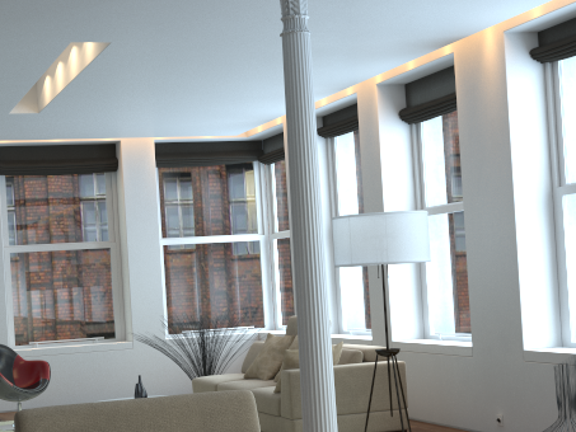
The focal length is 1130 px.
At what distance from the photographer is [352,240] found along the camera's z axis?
26.7ft

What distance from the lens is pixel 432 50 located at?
897 centimetres

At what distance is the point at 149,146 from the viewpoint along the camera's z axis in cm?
1303

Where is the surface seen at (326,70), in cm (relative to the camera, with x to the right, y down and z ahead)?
(31, -120, 947)

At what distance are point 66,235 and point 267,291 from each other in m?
2.56

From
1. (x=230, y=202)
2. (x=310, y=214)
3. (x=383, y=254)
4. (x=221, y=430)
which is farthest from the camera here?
(x=230, y=202)

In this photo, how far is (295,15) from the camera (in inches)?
239

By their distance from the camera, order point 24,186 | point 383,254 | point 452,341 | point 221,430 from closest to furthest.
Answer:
point 221,430 < point 383,254 < point 452,341 < point 24,186

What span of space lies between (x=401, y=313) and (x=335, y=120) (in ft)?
8.24

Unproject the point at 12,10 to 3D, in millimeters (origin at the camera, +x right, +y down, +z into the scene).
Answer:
(-1646, -1228, 6675)

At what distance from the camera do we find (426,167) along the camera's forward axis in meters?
10.3

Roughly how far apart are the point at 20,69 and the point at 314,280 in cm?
356

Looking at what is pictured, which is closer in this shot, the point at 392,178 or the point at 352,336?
the point at 392,178

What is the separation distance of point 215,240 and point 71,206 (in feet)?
5.87

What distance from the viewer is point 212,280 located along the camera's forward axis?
13.5 metres

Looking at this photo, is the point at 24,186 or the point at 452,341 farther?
the point at 24,186

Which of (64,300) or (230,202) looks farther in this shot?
(230,202)

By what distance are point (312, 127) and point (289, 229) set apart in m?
7.34

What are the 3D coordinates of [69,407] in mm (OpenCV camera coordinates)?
(-683, 598, 3459)

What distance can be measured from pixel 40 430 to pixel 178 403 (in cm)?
46

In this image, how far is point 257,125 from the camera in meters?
12.5

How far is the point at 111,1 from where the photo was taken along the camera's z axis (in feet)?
21.9

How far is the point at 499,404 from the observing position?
8.68m
